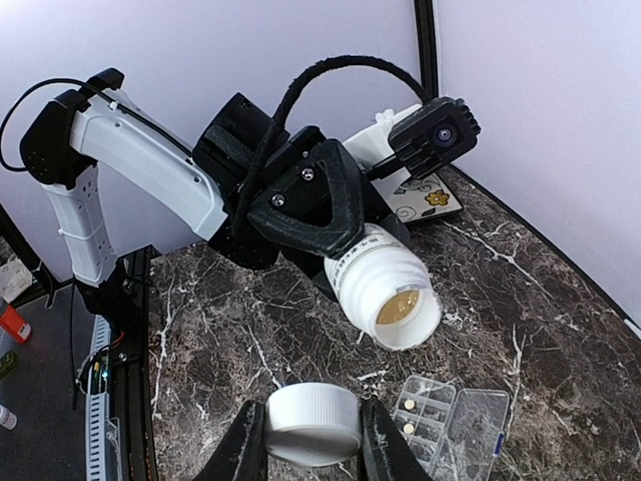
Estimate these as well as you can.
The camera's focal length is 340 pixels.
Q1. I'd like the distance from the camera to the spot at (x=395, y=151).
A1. Roughly 0.20 meters.

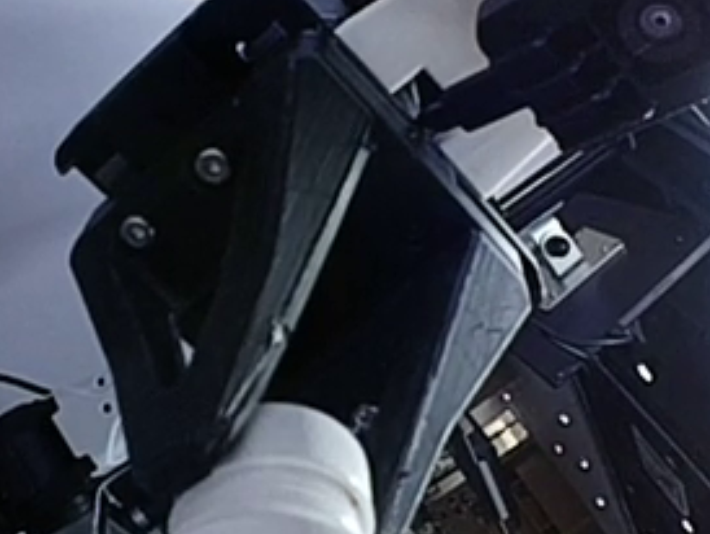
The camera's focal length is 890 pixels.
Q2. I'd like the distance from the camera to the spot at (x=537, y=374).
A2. Roughly 0.83 meters.

